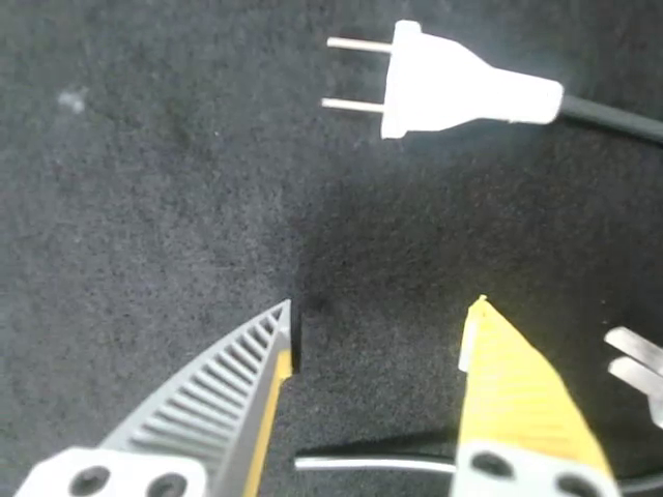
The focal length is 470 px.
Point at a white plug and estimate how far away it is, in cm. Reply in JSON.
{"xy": [440, 87], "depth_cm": 10.1}
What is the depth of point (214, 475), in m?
0.073
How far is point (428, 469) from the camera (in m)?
0.139
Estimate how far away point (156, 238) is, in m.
0.126
